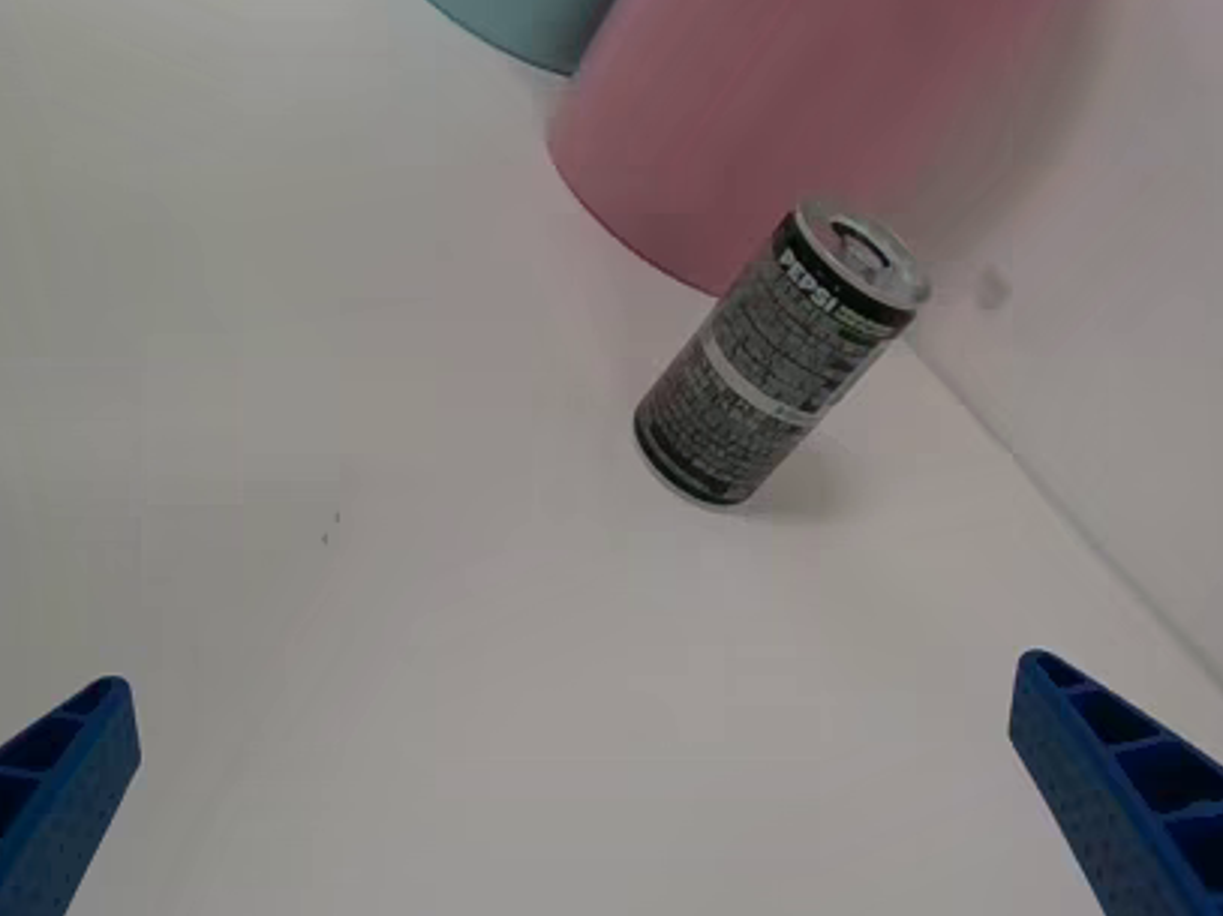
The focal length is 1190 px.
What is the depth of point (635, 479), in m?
0.406
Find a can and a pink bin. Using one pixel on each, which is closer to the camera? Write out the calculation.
Can: at (776, 361), depth ≈ 37.7 cm
Pink bin: at (824, 1), depth ≈ 44.4 cm
Compare the depths: 37.7 < 44.4
Closer to the camera: can
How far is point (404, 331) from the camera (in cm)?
39.8
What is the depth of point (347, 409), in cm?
35.9
